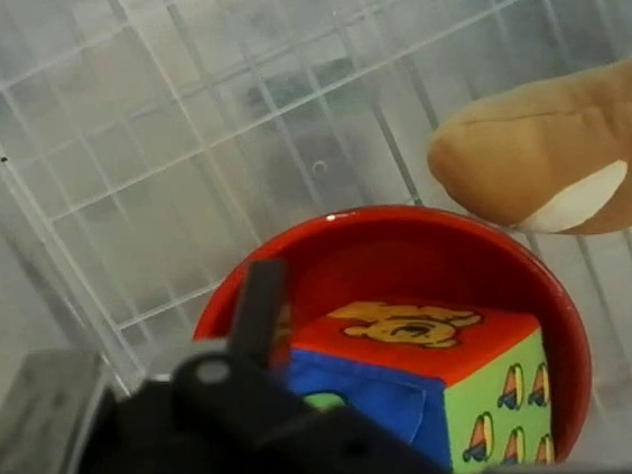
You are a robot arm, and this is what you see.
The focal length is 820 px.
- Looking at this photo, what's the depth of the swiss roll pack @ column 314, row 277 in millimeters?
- This photo doesn't show any swiss roll pack.
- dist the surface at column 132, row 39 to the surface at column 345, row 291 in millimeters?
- 139 mm.
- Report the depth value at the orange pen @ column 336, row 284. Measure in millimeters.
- I can't find the orange pen in this picture.
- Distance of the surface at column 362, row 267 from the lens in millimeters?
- 349 mm.
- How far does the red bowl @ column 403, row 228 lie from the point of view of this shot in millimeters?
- 328 mm.
